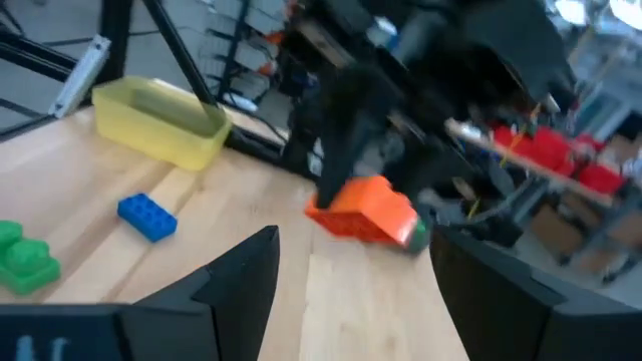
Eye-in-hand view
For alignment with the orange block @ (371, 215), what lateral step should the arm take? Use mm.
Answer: 13 mm to the right.
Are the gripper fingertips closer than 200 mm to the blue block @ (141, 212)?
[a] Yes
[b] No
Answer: b
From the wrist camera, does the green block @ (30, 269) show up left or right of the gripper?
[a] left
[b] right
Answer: a
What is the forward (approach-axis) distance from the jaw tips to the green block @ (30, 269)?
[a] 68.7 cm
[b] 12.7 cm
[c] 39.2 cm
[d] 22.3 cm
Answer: b
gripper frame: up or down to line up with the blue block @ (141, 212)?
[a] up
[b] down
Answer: b
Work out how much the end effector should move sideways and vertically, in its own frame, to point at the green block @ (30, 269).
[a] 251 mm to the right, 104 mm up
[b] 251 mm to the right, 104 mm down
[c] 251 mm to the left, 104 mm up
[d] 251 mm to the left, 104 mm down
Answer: d
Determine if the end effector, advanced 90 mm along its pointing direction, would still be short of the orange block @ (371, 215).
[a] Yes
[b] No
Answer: b
